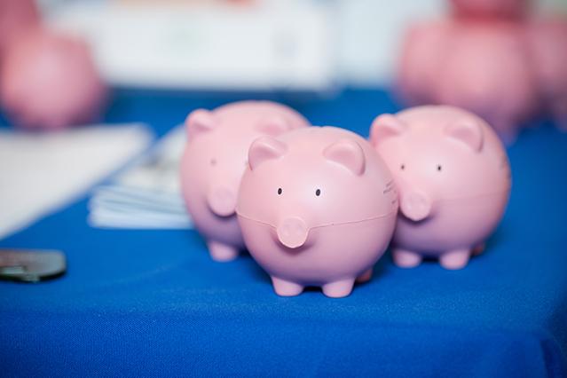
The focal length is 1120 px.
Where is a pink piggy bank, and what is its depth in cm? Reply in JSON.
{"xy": [316, 208], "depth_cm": 51.0}
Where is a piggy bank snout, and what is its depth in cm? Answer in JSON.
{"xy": [415, 205], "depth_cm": 55.0}
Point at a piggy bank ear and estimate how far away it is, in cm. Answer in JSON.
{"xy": [347, 155], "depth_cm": 51.3}
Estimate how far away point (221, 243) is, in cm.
59.4
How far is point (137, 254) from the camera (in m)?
0.615
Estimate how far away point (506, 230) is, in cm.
64.8
